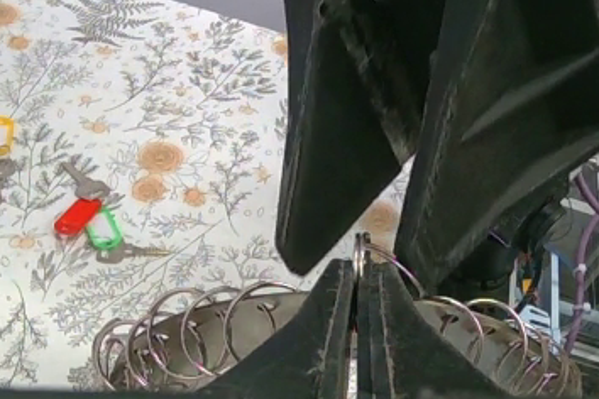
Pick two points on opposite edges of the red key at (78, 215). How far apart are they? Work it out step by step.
True size ~ 3.9 cm
Opposite edges: (60, 234), (95, 199)
Size in the image = sqrt((95 - 60)**2 + (234 - 199)**2) = 49 px
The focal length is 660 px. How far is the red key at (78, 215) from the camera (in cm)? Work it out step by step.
Depth = focal length * true size / size in the image = 660 * 3.9 / 49 = 52.5 cm
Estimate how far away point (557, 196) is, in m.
0.479
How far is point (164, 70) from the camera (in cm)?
67.4
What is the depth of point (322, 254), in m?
0.192
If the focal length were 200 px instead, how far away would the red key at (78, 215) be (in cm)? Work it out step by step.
Depth = focal length * true size / size in the image = 200 * 3.9 / 49 = 15.9 cm
